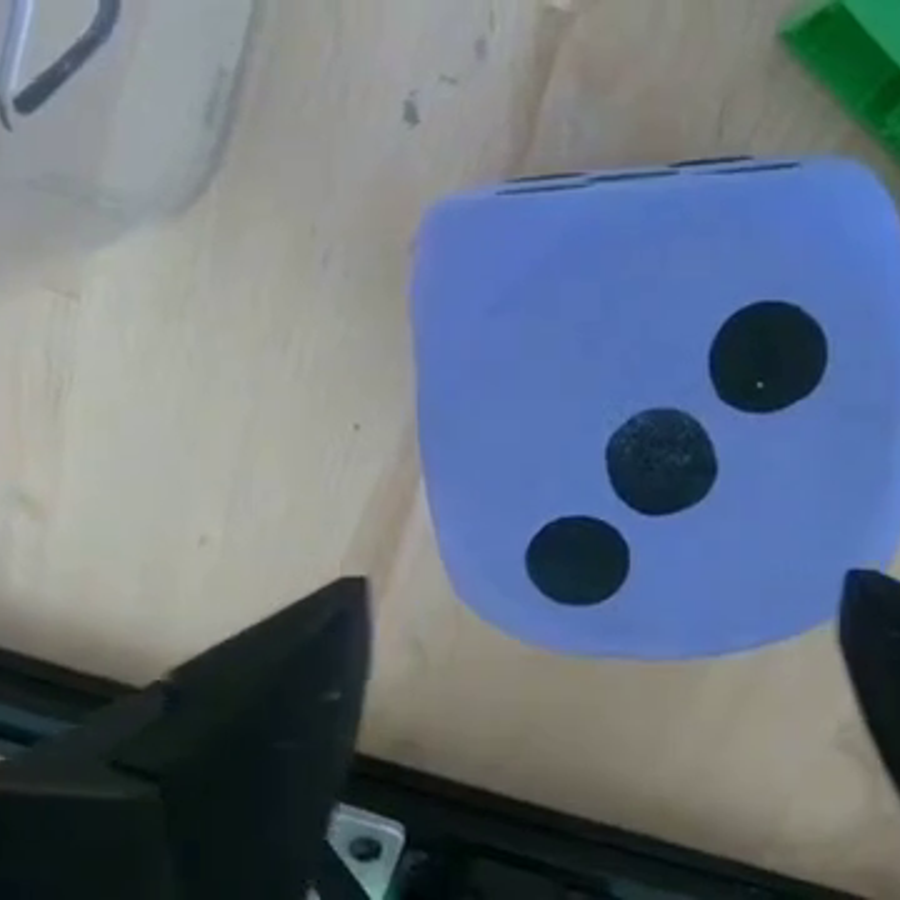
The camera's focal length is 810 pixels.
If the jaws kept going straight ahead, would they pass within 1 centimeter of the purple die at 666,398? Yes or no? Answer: no
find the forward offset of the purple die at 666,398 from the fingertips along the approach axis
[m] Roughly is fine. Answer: around 0.02 meters
